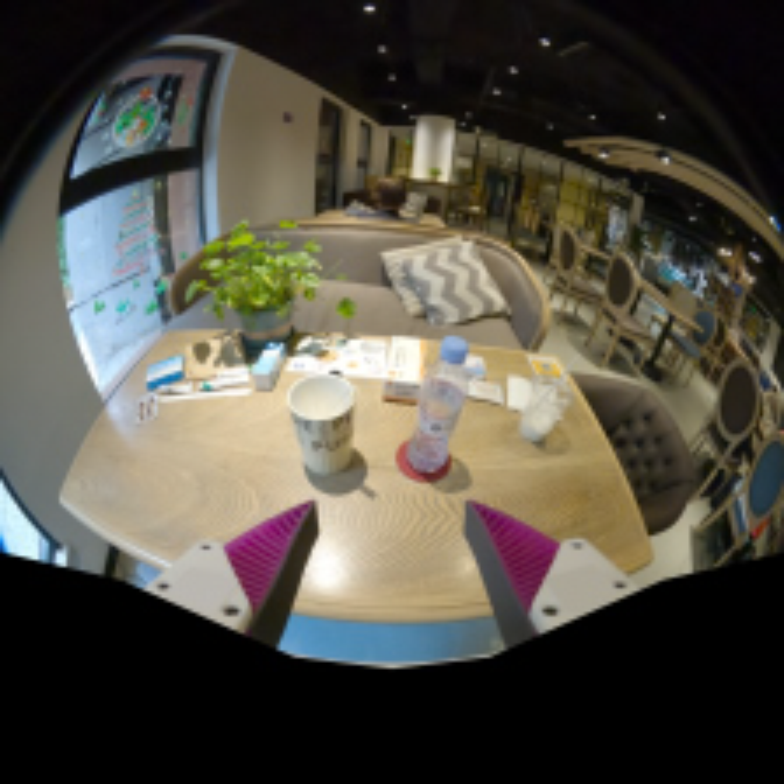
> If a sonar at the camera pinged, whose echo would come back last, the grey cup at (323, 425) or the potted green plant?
the potted green plant
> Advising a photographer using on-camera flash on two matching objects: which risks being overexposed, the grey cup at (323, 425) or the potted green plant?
the grey cup
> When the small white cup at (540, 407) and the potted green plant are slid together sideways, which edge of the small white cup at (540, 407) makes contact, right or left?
left
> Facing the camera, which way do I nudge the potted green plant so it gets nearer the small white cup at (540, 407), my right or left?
left
